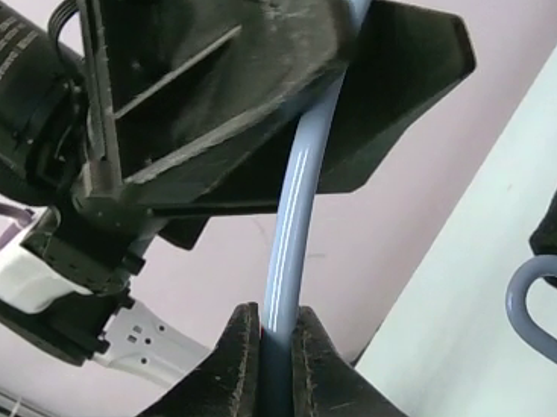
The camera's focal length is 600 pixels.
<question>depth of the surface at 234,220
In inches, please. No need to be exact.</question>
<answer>approximately 35 inches</answer>
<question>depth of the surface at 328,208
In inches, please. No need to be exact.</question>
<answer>approximately 36 inches</answer>
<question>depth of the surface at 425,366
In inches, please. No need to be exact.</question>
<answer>approximately 27 inches</answer>
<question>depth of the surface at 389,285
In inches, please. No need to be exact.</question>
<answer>approximately 36 inches</answer>
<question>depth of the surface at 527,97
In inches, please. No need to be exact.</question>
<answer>approximately 34 inches</answer>
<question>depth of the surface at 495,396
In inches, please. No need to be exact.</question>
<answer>approximately 22 inches</answer>
